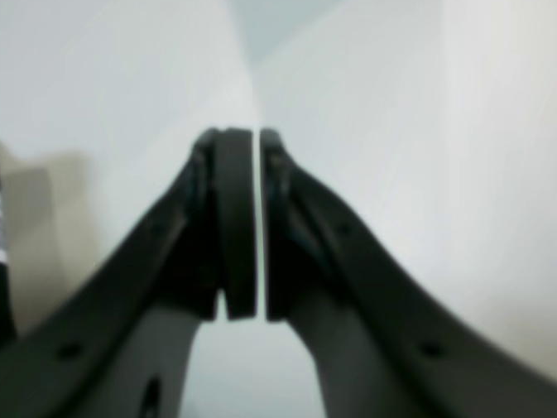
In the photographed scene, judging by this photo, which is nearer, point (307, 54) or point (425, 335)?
point (425, 335)

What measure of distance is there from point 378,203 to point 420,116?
0.060 m

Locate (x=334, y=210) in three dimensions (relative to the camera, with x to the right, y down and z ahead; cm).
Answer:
(1.1, 0.0, 9.0)

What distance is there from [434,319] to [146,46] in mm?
224

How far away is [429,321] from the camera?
65 millimetres

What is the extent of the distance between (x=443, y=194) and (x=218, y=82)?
0.443 ft

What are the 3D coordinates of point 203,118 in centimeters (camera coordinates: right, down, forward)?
(-4.0, -4.7, 23.4)

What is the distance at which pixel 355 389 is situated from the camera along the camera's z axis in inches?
2.81

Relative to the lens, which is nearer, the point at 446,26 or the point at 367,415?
the point at 367,415

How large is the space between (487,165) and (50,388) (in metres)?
0.254

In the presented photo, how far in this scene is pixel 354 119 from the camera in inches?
9.85

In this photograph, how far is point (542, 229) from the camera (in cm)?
25.3

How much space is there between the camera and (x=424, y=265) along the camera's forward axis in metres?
0.234

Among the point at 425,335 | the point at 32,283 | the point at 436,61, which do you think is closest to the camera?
the point at 425,335

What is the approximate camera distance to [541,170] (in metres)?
0.264

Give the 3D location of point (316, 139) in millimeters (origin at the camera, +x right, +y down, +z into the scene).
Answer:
(20, -37, 242)

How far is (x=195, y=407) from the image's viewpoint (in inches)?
7.71

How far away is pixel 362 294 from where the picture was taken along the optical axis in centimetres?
6.9

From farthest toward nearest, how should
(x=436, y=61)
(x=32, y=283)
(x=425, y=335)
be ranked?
1. (x=436, y=61)
2. (x=32, y=283)
3. (x=425, y=335)

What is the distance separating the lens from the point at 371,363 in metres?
0.064

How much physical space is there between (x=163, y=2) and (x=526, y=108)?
22.1 centimetres

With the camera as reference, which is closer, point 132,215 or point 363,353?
point 363,353

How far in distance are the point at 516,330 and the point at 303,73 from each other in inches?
6.80
